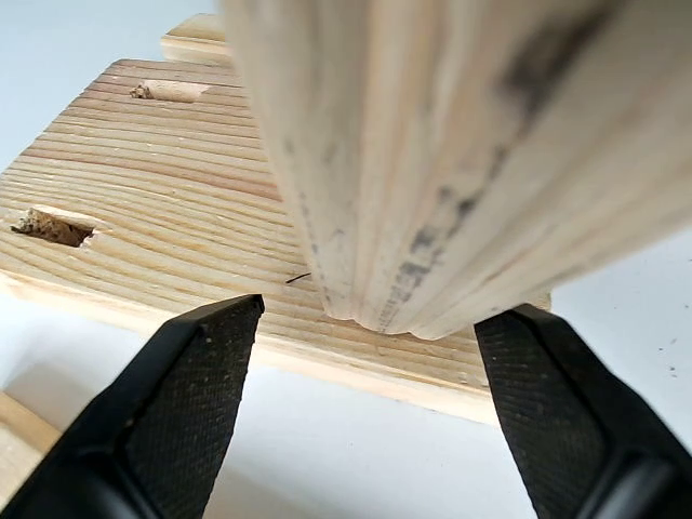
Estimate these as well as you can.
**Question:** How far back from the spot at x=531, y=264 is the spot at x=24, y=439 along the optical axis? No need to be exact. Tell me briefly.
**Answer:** The spot at x=24, y=439 is 6 centimeters farther back.

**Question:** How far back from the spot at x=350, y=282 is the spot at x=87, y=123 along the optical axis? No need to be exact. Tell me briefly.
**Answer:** The spot at x=87, y=123 is 9 centimeters farther back.

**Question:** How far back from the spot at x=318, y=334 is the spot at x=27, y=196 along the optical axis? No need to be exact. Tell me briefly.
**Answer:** The spot at x=27, y=196 is 3 centimeters farther back.

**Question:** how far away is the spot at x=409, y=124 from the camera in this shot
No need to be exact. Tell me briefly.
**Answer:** It's about 4 centimeters away.

